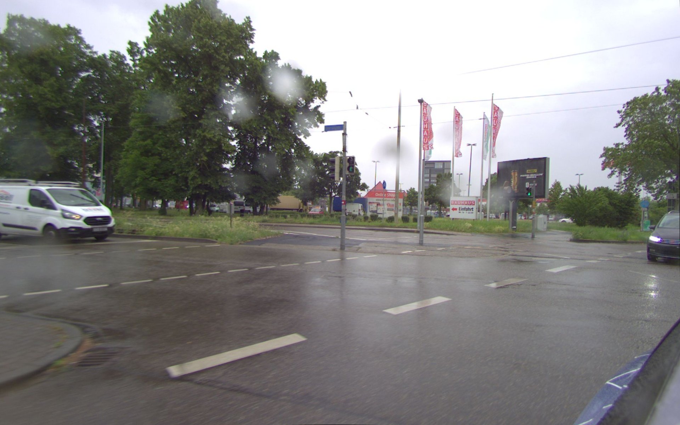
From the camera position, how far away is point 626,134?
112ft

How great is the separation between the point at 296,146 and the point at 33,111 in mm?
33419

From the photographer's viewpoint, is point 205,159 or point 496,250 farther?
point 205,159

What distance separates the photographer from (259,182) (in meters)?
39.9

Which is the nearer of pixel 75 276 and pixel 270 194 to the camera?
pixel 75 276

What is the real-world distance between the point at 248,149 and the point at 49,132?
24.2 metres

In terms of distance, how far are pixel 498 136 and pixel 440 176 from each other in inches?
1037

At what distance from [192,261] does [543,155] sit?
24.8m

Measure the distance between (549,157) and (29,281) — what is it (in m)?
27.9

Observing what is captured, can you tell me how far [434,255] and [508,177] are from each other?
19.6 metres

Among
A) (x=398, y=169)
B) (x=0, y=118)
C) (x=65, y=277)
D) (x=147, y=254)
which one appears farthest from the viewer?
(x=0, y=118)

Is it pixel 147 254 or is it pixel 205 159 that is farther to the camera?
pixel 205 159

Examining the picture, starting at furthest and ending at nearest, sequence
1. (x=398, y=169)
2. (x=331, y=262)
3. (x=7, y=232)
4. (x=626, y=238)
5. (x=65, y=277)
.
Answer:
1. (x=398, y=169)
2. (x=626, y=238)
3. (x=7, y=232)
4. (x=331, y=262)
5. (x=65, y=277)

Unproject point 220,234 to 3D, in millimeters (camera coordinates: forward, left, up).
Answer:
(14240, 4653, -1002)

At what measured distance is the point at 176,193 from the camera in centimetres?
3560

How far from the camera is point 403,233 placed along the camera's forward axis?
66.2 feet

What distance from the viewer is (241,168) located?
40.4m

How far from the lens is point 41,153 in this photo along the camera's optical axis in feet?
140

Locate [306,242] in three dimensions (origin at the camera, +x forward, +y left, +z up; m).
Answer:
(13.75, 1.15, -1.29)

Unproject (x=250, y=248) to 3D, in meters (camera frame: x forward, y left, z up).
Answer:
(11.66, 2.83, -1.29)

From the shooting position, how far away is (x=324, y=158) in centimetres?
4386

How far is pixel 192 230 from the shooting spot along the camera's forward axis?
535 inches

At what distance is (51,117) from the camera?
153 feet
